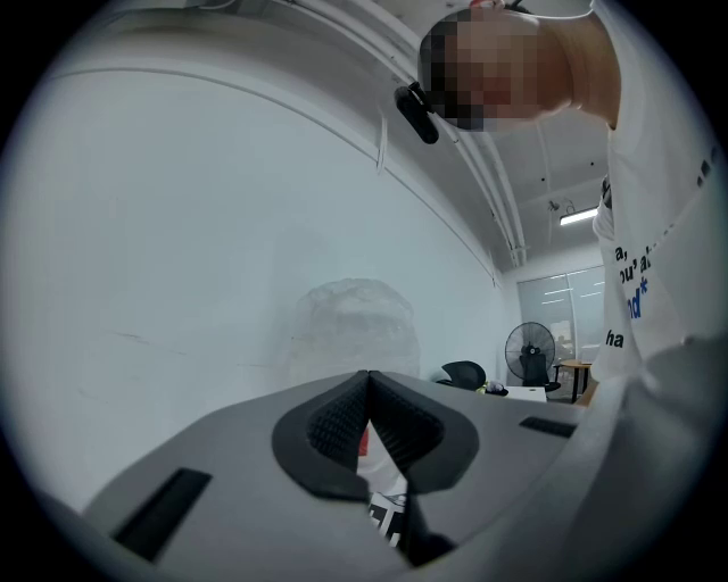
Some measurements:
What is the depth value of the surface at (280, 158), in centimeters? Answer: 45.0 centimeters.
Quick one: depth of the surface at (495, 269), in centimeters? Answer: 275.0 centimeters.
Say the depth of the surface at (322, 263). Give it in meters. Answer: 0.500 meters.
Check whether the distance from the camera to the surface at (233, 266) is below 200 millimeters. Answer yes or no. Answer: No.
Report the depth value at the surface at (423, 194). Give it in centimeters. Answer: 107.7 centimeters.
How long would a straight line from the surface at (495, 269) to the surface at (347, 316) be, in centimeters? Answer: 352.2 centimeters.
